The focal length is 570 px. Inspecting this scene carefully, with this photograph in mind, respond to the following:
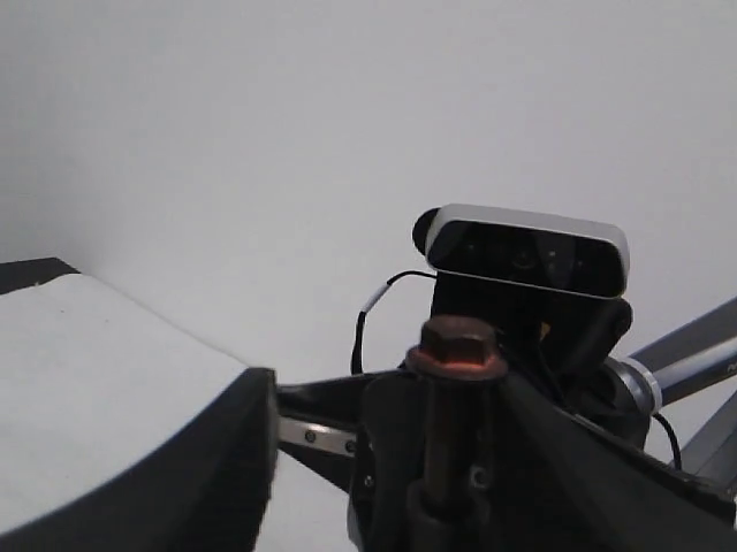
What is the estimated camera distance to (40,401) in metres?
0.53

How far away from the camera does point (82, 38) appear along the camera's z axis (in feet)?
2.40

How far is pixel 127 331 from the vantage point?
0.72m

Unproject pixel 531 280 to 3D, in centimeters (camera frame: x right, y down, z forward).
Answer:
(6.2, 1.1, 22.0)

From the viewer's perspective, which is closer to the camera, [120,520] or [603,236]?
[120,520]

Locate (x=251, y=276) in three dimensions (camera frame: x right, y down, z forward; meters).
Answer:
(-0.156, 0.033, 0.751)

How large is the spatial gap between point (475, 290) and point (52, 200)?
753mm

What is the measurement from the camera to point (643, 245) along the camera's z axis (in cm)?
61.5

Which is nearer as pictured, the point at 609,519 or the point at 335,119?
the point at 609,519

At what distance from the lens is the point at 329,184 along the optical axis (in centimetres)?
69.2

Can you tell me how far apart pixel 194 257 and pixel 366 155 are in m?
0.28

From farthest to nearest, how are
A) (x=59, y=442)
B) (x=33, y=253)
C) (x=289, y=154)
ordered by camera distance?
(x=33, y=253)
(x=289, y=154)
(x=59, y=442)

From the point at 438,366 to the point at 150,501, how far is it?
0.06 m

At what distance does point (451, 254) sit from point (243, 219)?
0.55 metres

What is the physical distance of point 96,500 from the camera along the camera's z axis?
7.0 cm

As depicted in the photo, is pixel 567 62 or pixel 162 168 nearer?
pixel 567 62

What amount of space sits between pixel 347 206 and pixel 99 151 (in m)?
0.35

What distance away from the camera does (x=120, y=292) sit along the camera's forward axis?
32.01 inches

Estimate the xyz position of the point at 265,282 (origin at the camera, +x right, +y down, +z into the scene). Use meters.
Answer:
(-0.137, 0.041, 0.747)

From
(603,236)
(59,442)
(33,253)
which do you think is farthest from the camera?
(33,253)

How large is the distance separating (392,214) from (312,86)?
0.18 m

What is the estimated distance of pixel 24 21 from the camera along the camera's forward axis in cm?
74.8

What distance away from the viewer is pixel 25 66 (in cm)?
76.3
